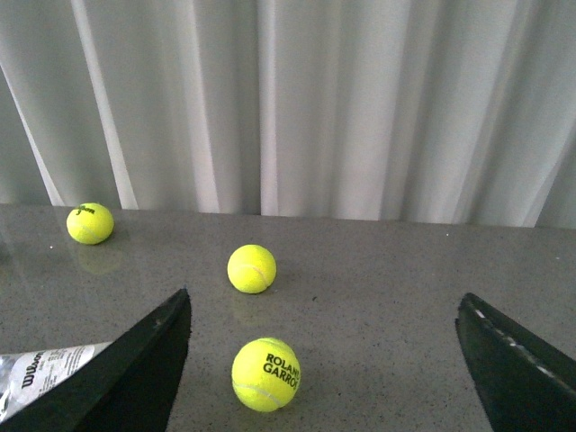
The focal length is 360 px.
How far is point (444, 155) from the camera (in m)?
0.639
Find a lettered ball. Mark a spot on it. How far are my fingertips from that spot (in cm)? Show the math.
Where the fingertips would meet: at (316, 300), depth: about 10.0 cm
Lettered ball: at (266, 373), depth: about 31.7 cm
Forward = object depth - fingertip depth = 31.7 - 10.0 = 21.7 cm
Right of the fingertips: about -2.7 cm
Down from the fingertips: about 11.4 cm
Distance = sqrt(forward^2 + right^2 + down^2) = sqrt(21.7^2 + (-2.7)^2 + 11.4^2) = 24.7 cm
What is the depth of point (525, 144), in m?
0.632
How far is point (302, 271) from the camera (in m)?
0.549
